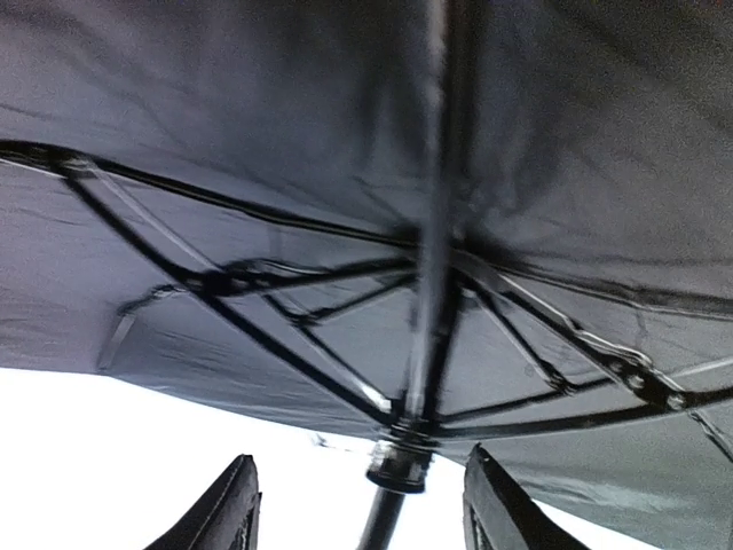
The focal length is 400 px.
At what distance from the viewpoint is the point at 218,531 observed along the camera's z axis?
0.063 metres

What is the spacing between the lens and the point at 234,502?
0.074 m

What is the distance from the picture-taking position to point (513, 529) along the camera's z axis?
0.060 meters
